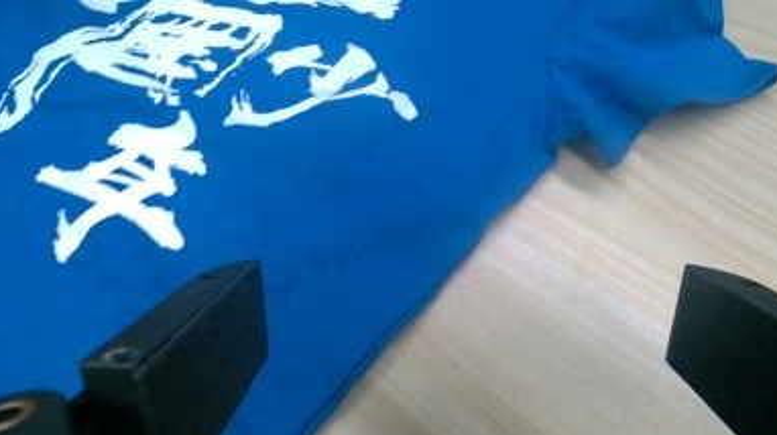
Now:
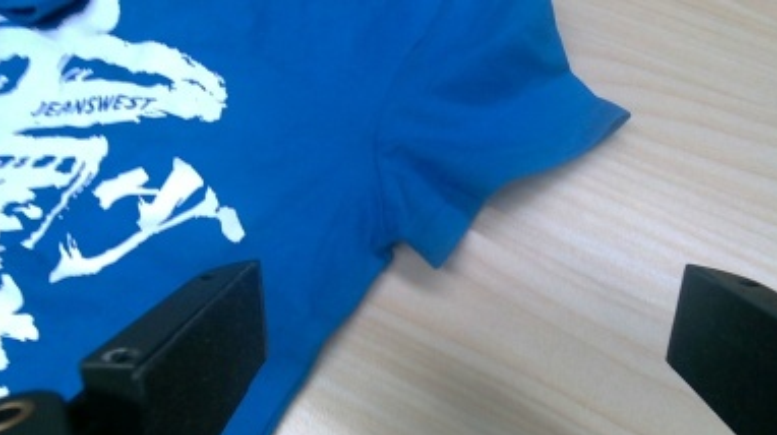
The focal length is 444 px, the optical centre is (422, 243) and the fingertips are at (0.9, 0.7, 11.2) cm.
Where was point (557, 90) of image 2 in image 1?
[710, 47]
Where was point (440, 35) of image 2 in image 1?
out of view
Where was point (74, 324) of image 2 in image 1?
[242, 167]
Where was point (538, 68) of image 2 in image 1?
[696, 24]
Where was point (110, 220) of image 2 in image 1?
[282, 84]
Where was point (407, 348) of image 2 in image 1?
[571, 241]
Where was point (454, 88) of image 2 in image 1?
[620, 26]
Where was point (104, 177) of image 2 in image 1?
[278, 48]
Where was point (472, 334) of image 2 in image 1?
[633, 238]
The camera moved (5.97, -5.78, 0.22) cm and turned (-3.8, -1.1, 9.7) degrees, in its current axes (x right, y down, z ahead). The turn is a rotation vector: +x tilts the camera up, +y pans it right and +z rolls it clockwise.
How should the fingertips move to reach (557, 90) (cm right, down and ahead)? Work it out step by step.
Same point in image 1: (710, 47)
Lens distortion: small
Corrected for the turn = (710, 47) rotated by (3.8, 1.1, -9.7) degrees = (691, -41)
Disparity in x = 691 - 557 = 134 px
Pixels from centre = 691 - 422 = 269 px
Depth = (focal length × move right - pixels from centre × move ahead) / disparity = (444 × 5.97 - 269 × 0.22) / 134 = (2650.68 - 59.18) / 134 = 2591.5 / 134 = 19.3 cm
Right of the camera = (x - centre x) × depth / focal length = (557 - 422) × 19.3 / 444 = 5.9 cm
Down from the camera = (y - centre y) × depth / focal length = (90 - 243) × 19.3 / 444 = -6.7 cm
From the fingertips = (right, down, depth) - fingertips = (5.9, -6.7, 19.3) - (0.9, 0.7, 11.2) = (5.0, -7.4, 8.1) cm
Would the fingertips close on that exact spot? no
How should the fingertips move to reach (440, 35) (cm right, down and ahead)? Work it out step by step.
Same point in image 1: out of view, so can't triangulate
Depth ≈ 19.2 cm
Right of the camera = (x - centre x) × depth / focal length = (440 - 422) × 19.2 / 444 = 0.8 cm
Down from the camera = (y - centre y) × depth / focal length = (35 - 243) × 19.2 / 444 = -9.0 cm
From the fingertips = (right, down, depth) - fingertips = (0.8, -9.0, 19.2) - (0.9, 0.7, 11.2) = (-0.1, -9.7, 8.0) cm
Would the fingertips close on that exact spot? no
